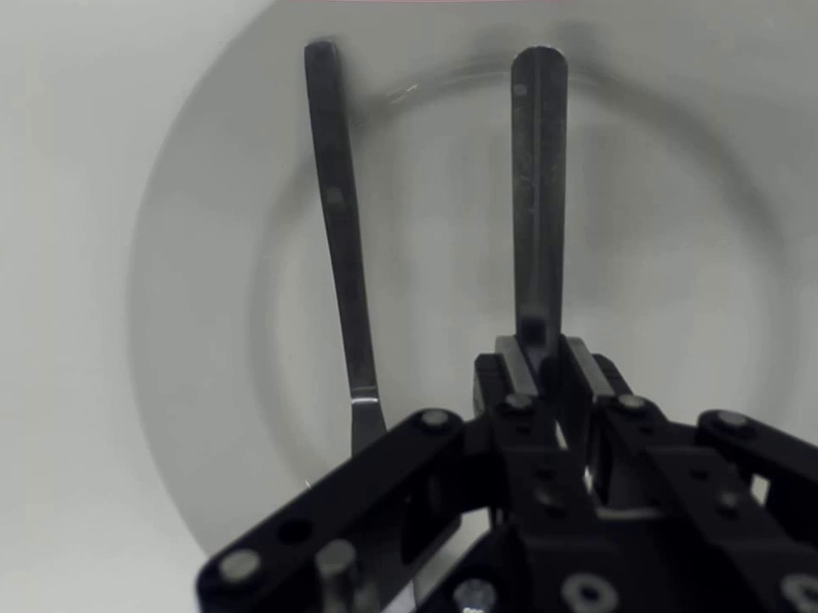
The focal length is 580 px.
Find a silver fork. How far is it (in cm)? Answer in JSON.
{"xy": [539, 187], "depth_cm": 16.3}
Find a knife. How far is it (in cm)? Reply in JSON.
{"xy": [341, 221], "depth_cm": 18.5}
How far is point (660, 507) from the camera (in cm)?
9.6
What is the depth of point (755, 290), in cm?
17.9
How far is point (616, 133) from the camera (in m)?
0.184
